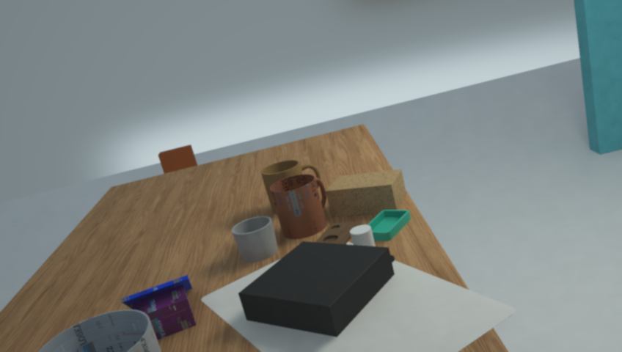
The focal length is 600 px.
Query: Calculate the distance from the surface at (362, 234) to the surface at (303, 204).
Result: 172 mm
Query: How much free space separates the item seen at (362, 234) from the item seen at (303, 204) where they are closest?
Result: 131 mm
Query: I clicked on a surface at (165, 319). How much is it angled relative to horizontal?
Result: 90 degrees
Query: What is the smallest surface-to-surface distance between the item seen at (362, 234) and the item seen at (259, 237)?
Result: 162 mm
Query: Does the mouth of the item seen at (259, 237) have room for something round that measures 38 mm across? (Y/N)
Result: Y
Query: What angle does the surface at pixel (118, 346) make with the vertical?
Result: 1 degree
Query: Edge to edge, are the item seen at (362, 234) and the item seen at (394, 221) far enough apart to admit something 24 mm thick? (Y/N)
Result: N
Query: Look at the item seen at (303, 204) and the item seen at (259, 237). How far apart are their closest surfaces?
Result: 30 mm
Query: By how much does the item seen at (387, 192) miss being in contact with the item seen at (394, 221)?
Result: 22 mm
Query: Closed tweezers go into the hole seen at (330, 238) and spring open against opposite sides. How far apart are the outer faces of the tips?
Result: 31 mm
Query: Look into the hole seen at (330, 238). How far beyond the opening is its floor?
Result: 7 mm
